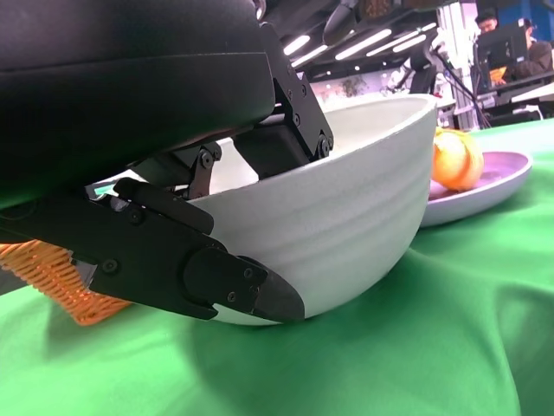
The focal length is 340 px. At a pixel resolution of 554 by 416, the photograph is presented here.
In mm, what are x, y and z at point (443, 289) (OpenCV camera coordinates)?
(88, 45, 185)

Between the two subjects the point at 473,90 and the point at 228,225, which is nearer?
the point at 228,225

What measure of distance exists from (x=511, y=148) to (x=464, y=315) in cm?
42.6

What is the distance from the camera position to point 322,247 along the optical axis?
0.147 meters

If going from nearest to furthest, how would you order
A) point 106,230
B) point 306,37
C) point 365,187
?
point 106,230 → point 365,187 → point 306,37

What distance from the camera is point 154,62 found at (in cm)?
7.4

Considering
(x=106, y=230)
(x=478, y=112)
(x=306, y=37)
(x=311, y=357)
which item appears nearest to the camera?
(x=106, y=230)

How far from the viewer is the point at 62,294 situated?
0.866 feet

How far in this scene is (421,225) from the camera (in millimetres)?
271

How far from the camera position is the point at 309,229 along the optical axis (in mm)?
140

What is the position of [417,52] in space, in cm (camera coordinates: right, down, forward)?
(90.5, -105.0, 226.6)

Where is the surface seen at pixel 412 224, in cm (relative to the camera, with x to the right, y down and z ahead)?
(6.7, 0.8, 17.7)

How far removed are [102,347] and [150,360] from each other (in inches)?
2.25

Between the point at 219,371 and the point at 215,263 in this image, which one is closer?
the point at 215,263

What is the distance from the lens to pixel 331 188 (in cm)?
13.3

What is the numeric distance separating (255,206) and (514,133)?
0.619 meters

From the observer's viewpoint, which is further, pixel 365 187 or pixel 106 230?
pixel 365 187

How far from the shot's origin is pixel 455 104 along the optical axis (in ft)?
9.436

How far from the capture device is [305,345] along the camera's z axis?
0.175 meters

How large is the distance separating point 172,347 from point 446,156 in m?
0.276

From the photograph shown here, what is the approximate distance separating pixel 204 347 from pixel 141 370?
38 mm

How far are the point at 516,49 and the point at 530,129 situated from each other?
3308 millimetres

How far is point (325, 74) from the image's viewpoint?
17.270ft
